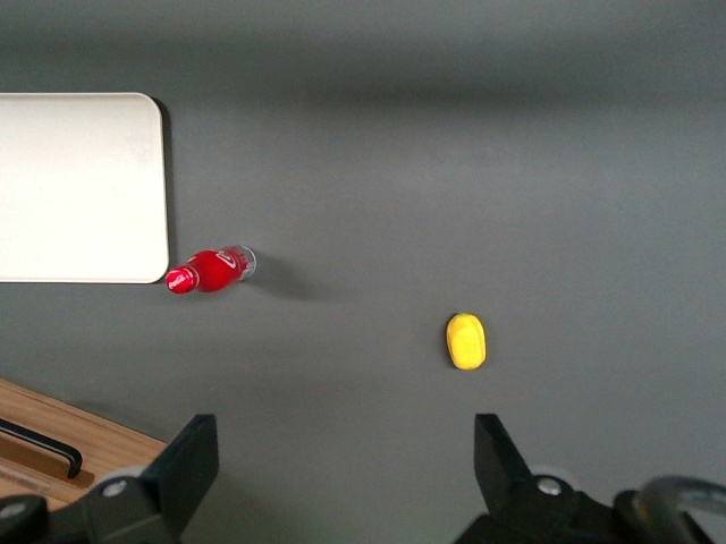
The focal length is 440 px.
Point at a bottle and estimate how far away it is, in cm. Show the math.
Location: (210, 271)
Opposite edges: (207, 249), (214, 291)
Size in the image = sqrt((214 - 207)^2 + (291 - 249)^2) = 43 px
Real size: about 5.2 cm
Depth = focal length * real size / size in the image = 440 * 5.2 / 43 = 53.2 cm
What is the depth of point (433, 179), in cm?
61.0
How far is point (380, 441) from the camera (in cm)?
66.0
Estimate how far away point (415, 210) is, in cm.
61.6
